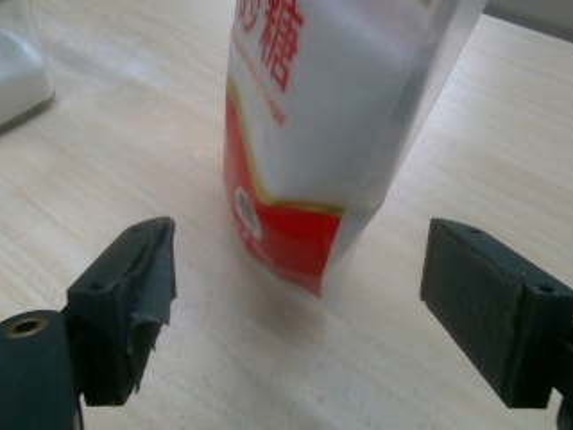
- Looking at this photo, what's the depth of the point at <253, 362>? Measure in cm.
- 15.0 centimeters
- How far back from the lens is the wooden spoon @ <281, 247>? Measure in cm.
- not in view
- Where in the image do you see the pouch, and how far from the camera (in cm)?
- <323, 135>, 10.8 centimeters
